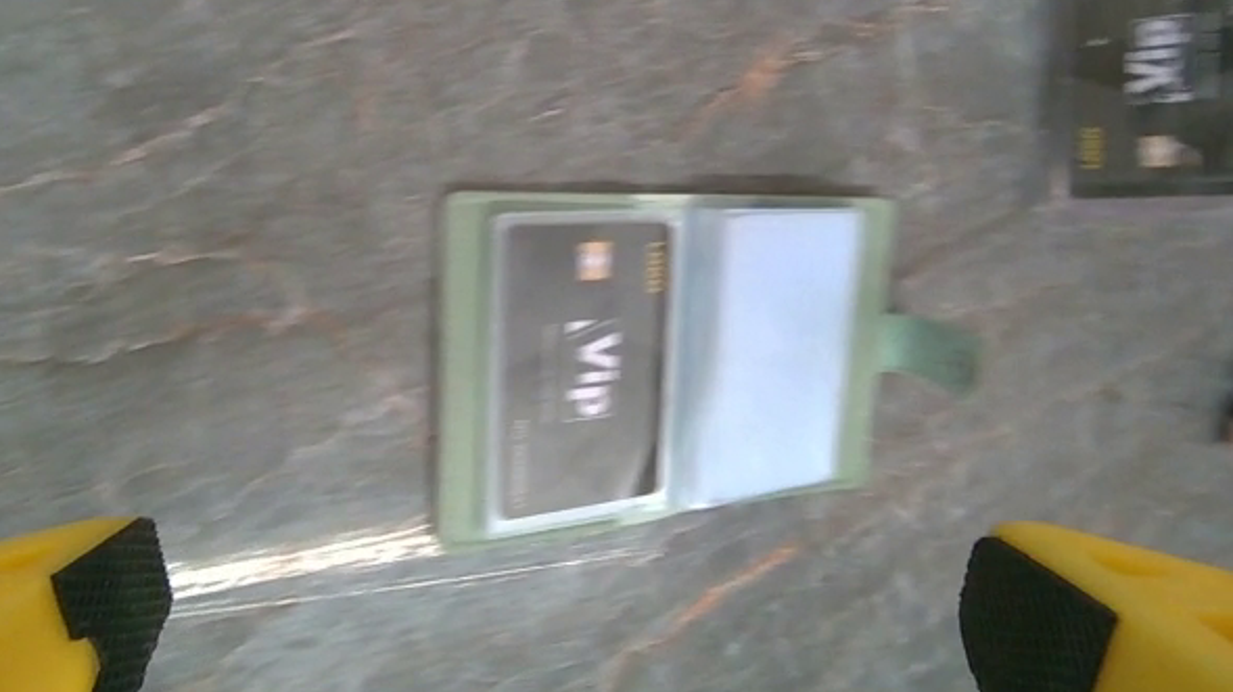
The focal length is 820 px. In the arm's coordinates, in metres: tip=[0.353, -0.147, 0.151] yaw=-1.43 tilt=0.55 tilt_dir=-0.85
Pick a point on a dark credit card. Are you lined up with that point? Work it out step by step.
Dark credit card: pixel (579, 331)
Going straight down, the gripper lands at: (332, 318)
Offset right in the image ≈ 0.068 m
Offset up in the image ≈ -0.011 m
Image right, in the arm's axes = (cos(yaw), sin(yaw)) = (cos(-1.43), sin(-1.43)) = (0.140, -0.990)
Image up, in the arm's axes = (-sin(yaw), cos(yaw)) = (0.990, 0.140)
Move = offset right × image right + offset up × image up = 0.068 × (0.140, -0.990) + (-0.011) × (0.990, 0.140) = (-0.001, -0.069) m
Target = tip + move = (0.353, -0.147) + (-0.001, -0.069) = (0.352, -0.216) m
Length of the move = √((-0.001)² + (-0.069)²) = 0.069 m
Lined up (within 0.02 m)? 0.069 ≥ 0.02, so no
